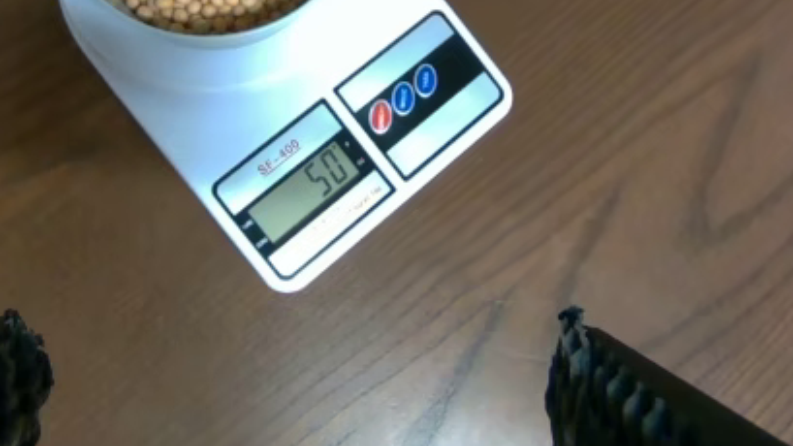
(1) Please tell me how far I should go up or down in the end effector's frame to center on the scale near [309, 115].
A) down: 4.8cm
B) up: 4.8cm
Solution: A
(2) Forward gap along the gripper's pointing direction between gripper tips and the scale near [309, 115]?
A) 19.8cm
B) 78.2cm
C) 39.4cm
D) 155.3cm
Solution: A
